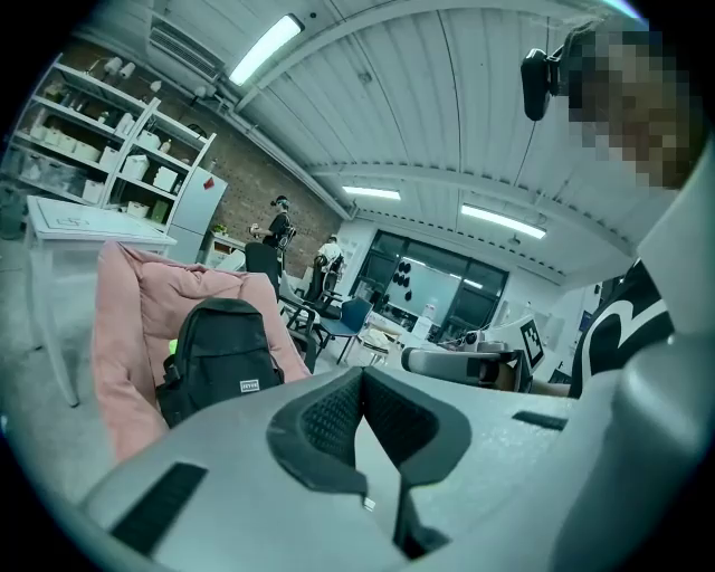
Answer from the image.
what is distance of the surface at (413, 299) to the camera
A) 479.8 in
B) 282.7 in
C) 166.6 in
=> C) 166.6 in
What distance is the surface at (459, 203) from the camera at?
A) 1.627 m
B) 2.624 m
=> B) 2.624 m
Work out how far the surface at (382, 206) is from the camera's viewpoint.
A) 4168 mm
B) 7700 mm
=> A) 4168 mm
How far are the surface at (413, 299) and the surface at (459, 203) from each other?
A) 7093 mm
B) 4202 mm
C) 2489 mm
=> C) 2489 mm
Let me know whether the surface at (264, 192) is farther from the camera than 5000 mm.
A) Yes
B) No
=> B) No
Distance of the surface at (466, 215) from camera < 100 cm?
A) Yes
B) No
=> B) No
